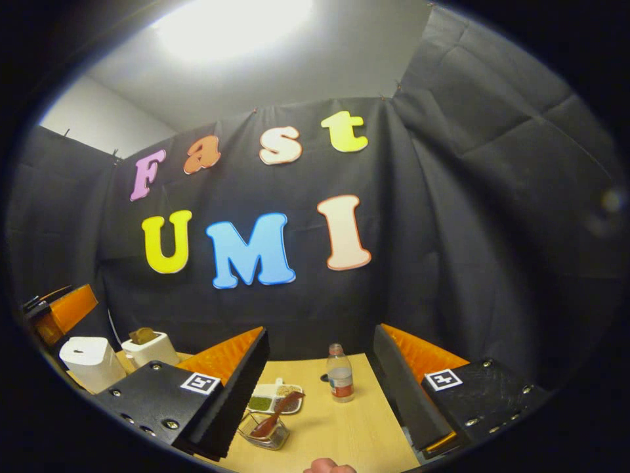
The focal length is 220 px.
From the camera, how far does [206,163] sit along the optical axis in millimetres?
848

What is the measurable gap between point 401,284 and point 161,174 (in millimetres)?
1265

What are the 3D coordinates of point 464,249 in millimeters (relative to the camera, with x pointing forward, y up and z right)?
(498, -42, 432)

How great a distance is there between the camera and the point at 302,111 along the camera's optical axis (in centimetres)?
90.5

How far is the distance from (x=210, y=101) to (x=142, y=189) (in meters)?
1.57

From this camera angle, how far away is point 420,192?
2.256 feet

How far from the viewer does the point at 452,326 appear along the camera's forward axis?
1.582ft

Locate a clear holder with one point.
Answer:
(265, 435)

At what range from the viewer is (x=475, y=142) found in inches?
16.08

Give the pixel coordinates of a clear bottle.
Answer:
[341, 374]

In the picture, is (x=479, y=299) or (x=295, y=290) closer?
(x=479, y=299)

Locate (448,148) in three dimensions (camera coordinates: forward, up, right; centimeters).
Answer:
(54.1, 33.8, 44.4)

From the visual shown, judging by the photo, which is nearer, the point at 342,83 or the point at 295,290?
the point at 295,290

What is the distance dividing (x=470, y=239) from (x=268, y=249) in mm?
689

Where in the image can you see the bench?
(349, 427)

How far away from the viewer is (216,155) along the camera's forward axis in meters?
0.85

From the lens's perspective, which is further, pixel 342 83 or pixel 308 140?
pixel 342 83

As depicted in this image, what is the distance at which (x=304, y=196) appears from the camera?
80.5 centimetres

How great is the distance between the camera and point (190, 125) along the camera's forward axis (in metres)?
1.93

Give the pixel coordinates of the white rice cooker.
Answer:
(90, 362)

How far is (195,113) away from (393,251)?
2.56m
